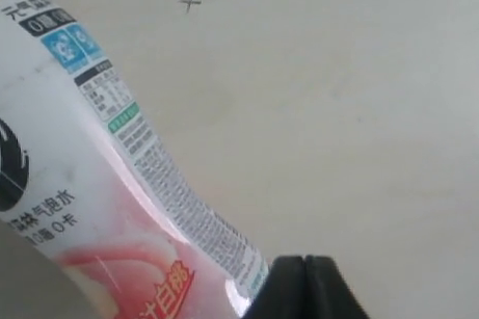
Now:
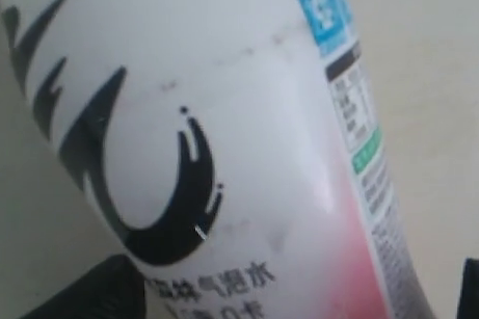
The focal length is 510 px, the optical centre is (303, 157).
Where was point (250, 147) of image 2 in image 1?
[37, 126]
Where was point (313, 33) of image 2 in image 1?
[60, 63]
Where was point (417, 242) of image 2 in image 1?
[219, 187]
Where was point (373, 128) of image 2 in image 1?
[124, 107]
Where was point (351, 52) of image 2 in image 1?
[95, 68]
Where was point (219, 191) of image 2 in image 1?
[26, 154]
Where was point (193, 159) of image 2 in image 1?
[5, 140]
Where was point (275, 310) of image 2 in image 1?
[82, 216]
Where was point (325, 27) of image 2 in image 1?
[69, 58]
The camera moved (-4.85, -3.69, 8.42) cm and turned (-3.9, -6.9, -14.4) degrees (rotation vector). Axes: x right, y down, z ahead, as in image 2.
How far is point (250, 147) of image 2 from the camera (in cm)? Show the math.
Match in image 1: (37, 126)
Lens distortion: small
Corrected for the turn = (37, 126) rotated by (3.9, 6.9, 14.4) degrees = (127, 39)
Parallax in x = 127 - 250 = -123 px
Pixels from centre = 127 - 303 = -176 px
Depth = (focal length * move right - pixels from centre * move ahead) / parallax = (510 * (-4.85) - (-176) * 8.42) / (-123) = (-2473.5 - (-1481.92)) / (-123) = -991.58 / (-123) = 8.1 cm
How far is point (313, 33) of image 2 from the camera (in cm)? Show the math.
Match in image 1: (60, 63)
Lens distortion: small
Corrected for the turn = (60, 63) rotated by (3.9, 6.9, 14.4) degrees = (161, -17)
Parallax in x = 161 - 313 = -152 px
Pixels from centre = 161 - 303 = -142 px
Depth = (focal length * move right - pixels from centre * move ahead) / parallax = (510 * (-4.85) - (-142) * 8.42) / (-152) = (-2473.5 - (-1195.64)) / (-152) = -1277.86 / (-152) = 8.4 cm
